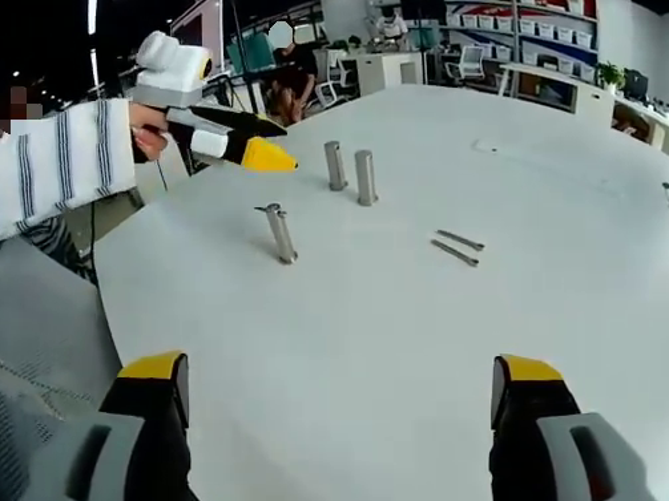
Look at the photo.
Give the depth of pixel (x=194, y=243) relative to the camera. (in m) about 0.327 m
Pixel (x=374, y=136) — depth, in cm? about 51.6 cm
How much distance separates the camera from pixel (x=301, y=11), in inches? about 168.7 in
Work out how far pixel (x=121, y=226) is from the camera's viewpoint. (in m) about 0.406 m
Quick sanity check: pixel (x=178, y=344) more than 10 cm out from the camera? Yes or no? yes
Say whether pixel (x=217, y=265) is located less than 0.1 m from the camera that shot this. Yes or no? no
